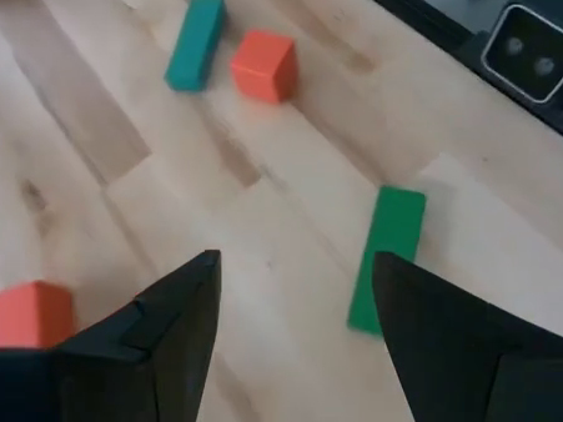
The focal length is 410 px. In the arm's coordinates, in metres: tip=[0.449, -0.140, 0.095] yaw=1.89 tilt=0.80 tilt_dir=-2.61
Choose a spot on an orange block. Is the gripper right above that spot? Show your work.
Orange block: pixel (266, 59)
Where the gripper would land: (332, 323)
Error right in the image ≈ -0.026 m
Error up in the image ≈ 0.147 m
Image right, in the arm's axes = (cos(yaw), sin(yaw)) = (cos(1.89), sin(1.89)) = (-0.314, 0.949)
Image up, in the arm's axes = (-sin(yaw), cos(yaw)) = (-0.949, -0.314)
Move = error right × image right + error up × image up = -0.026 × (-0.314, 0.949) + 0.147 × (-0.949, -0.314) = (-0.131, -0.071) m
Goal = tip + move = (0.449, -0.140) + (-0.131, -0.071) = (0.318, -0.211) m
Distance to move = √((-0.131)² + (-0.071)²) = 0.149 m
Lined up (within 0.02 m)? 0.149 ≥ 0.02, so no
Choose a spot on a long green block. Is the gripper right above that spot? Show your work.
Long green block: pixel (205, 18)
Where the gripper would land: (332, 323)
Error right in the image ≈ -0.072 m
Error up in the image ≈ 0.204 m
Image right, in the arm's axes = (cos(yaw), sin(yaw)) = (cos(1.89), sin(1.89)) = (-0.314, 0.949)
Image up, in the arm's axes = (-sin(yaw), cos(yaw)) = (-0.949, -0.314)
Move = error right × image right + error up × image up = -0.072 × (-0.314, 0.949) + 0.204 × (-0.949, -0.314) = (-0.171, -0.132) m
Goal = tip + move = (0.449, -0.140) + (-0.171, -0.132) = (0.278, -0.272) m
Distance to move = √((-0.171)² + (-0.132)²) = 0.216 m
Lined up (within 0.02 m)? 0.216 ≥ 0.02, so no
